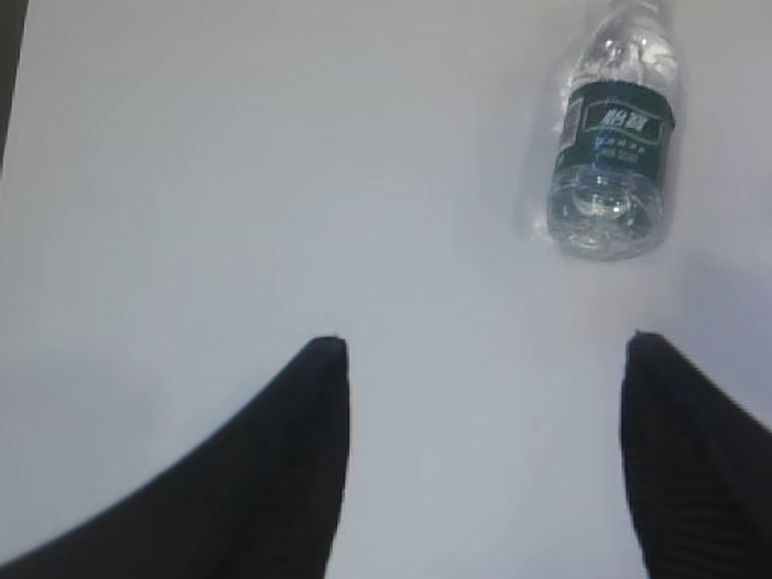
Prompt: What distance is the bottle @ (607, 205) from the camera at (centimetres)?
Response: 38.2cm

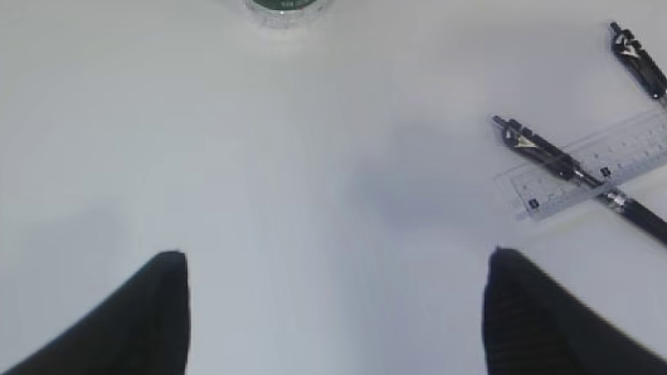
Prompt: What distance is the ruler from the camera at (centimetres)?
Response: 38.9cm

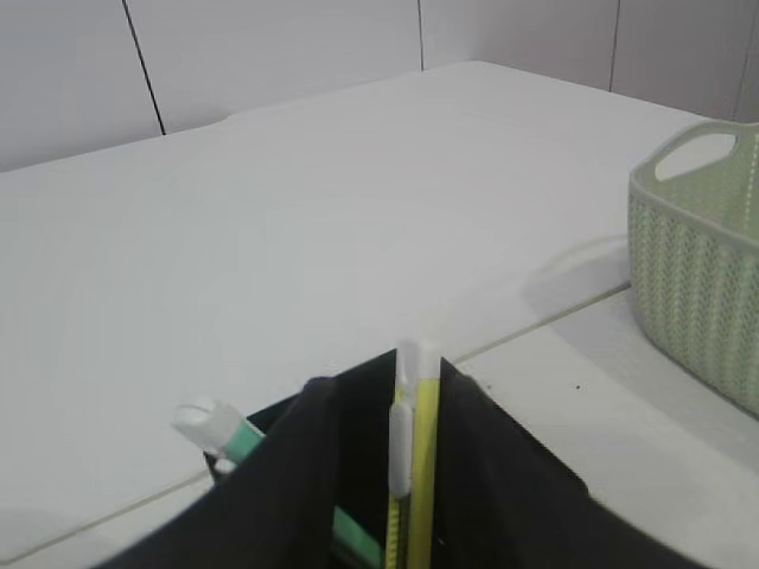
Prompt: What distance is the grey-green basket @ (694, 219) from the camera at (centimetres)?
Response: 25.6cm

